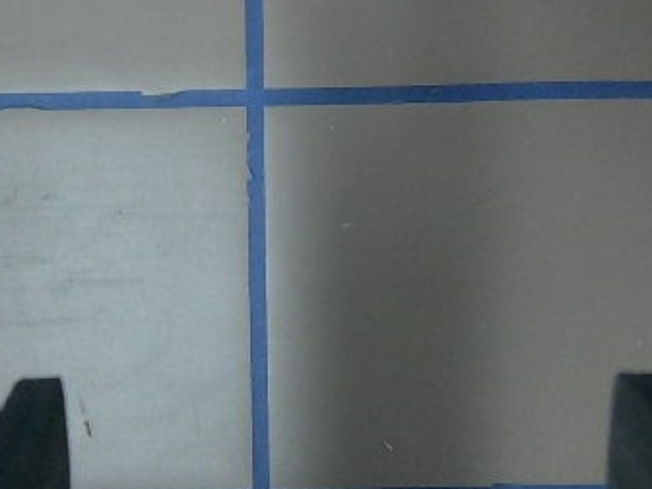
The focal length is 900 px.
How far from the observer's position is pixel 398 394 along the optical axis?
20.78 inches

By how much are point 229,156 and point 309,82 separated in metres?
0.061

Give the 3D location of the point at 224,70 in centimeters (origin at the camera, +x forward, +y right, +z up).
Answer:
(49.2, -5.6, 9.6)

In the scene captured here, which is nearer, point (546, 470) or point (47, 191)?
point (47, 191)

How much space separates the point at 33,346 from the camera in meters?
0.510

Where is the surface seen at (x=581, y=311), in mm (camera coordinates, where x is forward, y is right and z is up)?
(529, 145, -38)

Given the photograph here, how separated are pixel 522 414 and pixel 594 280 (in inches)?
3.43

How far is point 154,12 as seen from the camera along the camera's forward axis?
19.06 inches

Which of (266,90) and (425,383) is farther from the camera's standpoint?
(425,383)

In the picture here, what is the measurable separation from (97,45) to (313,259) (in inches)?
6.68

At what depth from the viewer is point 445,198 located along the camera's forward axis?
51.3 cm

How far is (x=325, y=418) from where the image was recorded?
527 millimetres

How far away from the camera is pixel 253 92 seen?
1.625ft

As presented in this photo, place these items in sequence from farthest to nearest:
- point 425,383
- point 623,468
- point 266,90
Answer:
point 425,383, point 266,90, point 623,468

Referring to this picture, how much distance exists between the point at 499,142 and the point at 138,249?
0.696 feet

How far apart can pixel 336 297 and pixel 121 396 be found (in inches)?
5.36

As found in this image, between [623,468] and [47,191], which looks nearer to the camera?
[623,468]

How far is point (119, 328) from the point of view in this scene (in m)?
0.512

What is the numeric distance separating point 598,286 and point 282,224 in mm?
184

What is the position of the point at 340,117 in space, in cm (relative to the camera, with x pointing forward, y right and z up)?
(50.2, 0.8, 7.1)

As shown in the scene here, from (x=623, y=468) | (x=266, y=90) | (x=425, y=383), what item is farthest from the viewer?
(x=425, y=383)

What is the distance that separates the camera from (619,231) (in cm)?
52.5

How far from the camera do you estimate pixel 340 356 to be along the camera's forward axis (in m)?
0.522
